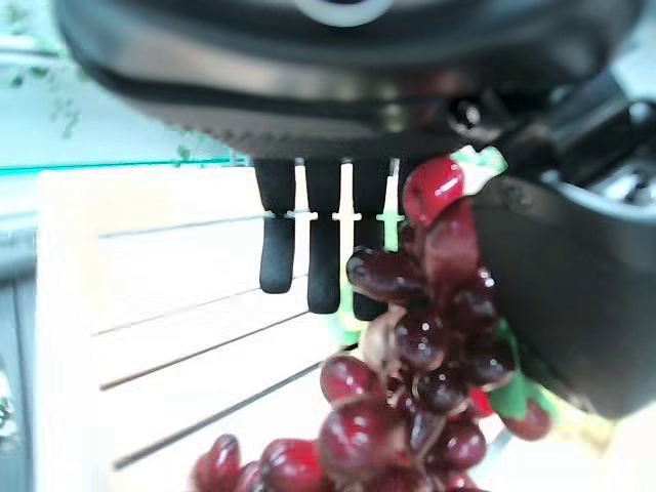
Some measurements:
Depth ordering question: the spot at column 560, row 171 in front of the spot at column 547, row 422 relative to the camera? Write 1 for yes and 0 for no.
1

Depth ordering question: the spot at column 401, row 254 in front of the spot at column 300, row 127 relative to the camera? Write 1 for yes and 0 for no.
0

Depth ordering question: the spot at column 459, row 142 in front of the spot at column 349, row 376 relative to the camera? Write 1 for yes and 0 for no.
1

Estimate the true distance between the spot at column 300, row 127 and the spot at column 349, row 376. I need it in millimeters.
About 72 millimetres

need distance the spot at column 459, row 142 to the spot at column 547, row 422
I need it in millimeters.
About 88 millimetres

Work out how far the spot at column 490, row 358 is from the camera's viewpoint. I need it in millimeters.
About 85 millimetres

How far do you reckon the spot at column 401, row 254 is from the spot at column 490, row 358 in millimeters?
About 41 millimetres

